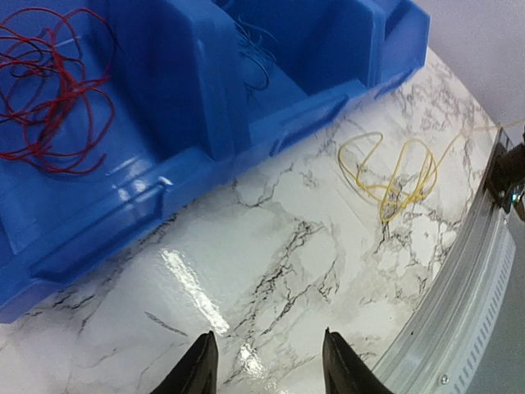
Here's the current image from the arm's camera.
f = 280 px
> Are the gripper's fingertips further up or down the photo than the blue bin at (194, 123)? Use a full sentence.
The gripper's fingertips are further down in the photo.
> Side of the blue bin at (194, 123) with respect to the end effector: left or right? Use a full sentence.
To line up with the blue bin at (194, 123), the gripper must shift left.
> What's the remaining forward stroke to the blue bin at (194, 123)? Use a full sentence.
To be level with the blue bin at (194, 123), the gripper must still advance 0.066 meters.
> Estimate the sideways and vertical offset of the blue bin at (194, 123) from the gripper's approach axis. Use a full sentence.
To center the blue bin at (194, 123) on the tool axis, the gripper moves 0.036 meters to the left and 0.069 meters up.
